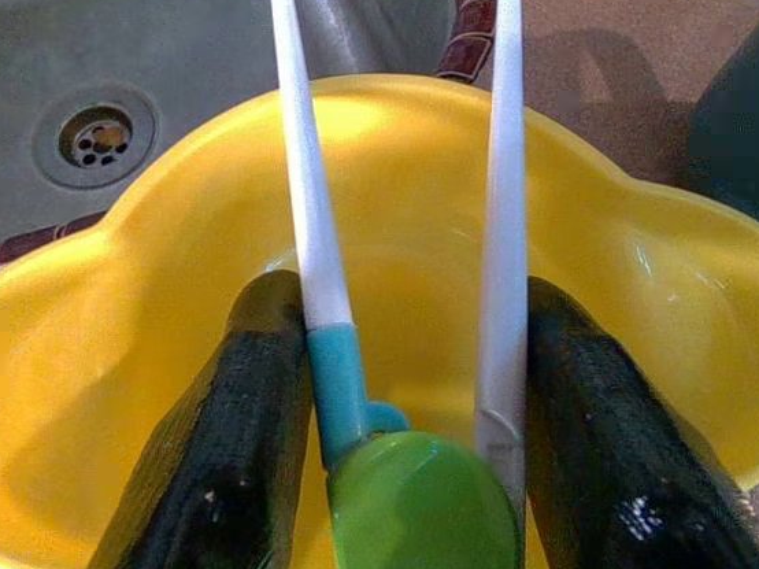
Compared with the spot now at the image centre, does the drain slip out of the picture later or earlier when the camera turns left?
Answer: later
If a hand at the photo's centre reaches for the drain, does it go left or right?
Answer: left
